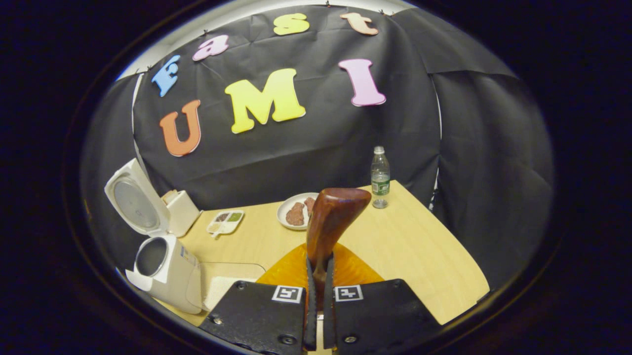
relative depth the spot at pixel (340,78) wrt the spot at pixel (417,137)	-10 cm
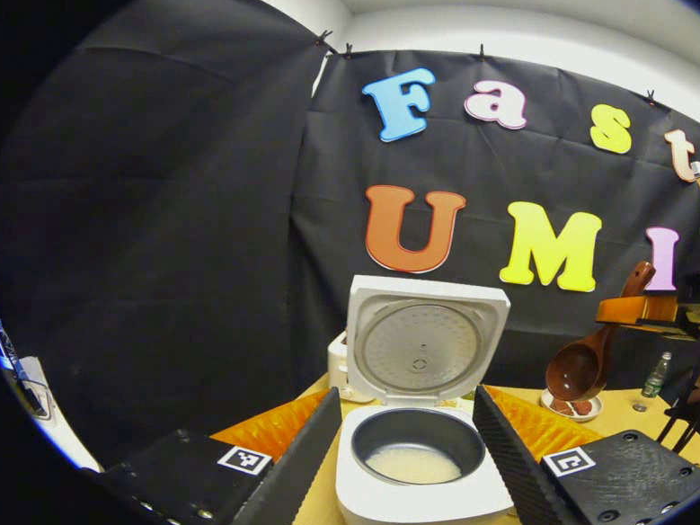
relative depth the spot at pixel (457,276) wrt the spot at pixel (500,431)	72 cm
